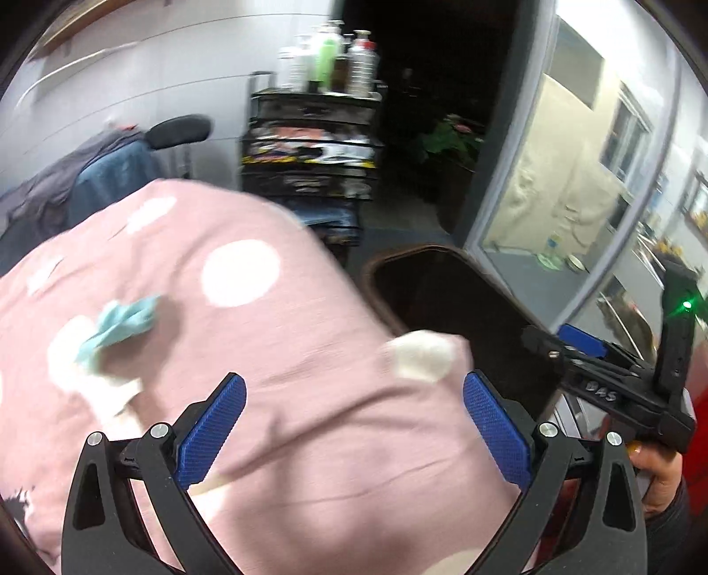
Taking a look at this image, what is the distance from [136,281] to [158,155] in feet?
3.697

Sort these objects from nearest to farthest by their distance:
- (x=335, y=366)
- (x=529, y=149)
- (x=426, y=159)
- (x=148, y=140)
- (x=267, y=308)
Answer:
(x=335, y=366) < (x=267, y=308) < (x=148, y=140) < (x=529, y=149) < (x=426, y=159)

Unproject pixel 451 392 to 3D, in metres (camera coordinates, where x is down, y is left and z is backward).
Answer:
(0.067, -0.067, -0.174)

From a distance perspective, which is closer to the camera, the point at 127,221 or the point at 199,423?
the point at 199,423

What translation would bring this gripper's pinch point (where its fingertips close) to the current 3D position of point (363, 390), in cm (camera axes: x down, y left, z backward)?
(1.6, -0.5, -1.2)

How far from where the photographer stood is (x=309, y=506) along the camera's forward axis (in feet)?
0.345

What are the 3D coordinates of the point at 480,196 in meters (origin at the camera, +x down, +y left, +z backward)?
(-0.591, -0.735, -1.400)

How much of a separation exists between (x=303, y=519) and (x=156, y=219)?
0.309 metres

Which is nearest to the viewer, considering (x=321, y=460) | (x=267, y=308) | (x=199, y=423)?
(x=199, y=423)

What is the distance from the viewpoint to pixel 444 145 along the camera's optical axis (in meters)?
1.662

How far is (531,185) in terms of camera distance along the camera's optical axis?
1.309 m

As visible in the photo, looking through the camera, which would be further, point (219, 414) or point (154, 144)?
point (154, 144)

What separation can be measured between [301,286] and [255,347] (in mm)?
63

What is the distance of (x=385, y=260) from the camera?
1.210 ft

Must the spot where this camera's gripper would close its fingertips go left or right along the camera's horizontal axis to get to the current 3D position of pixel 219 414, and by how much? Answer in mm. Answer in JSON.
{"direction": "left", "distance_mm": 49}

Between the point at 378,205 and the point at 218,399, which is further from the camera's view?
the point at 378,205

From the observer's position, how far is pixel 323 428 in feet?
0.440

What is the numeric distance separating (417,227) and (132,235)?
1.782 m

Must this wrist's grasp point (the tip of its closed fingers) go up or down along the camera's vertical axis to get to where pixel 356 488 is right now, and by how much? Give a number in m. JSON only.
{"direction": "down", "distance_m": 0.064}

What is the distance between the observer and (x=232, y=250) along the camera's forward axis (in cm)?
22.6

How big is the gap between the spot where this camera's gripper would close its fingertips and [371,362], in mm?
27

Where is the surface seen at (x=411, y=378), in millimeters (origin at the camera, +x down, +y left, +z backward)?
(50, -35, -159)

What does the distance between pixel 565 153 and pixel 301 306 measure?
188.4 centimetres

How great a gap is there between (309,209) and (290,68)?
18.26 inches

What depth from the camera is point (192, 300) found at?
0.642ft

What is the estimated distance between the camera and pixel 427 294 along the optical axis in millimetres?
465

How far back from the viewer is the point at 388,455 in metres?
0.129
